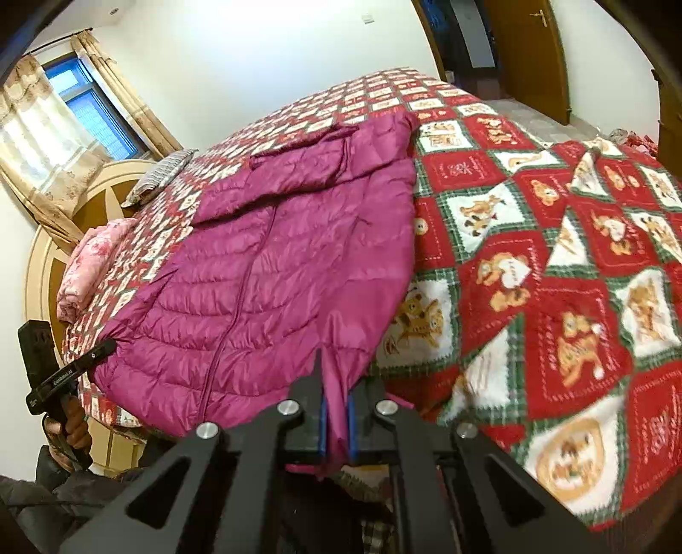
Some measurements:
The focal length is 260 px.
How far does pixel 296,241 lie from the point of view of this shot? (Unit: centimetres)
25.8 cm
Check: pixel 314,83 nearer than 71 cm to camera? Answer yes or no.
no
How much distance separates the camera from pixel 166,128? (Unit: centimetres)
164.8 cm
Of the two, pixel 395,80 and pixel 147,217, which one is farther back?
pixel 147,217
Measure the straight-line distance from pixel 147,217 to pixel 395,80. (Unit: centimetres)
121.7 cm
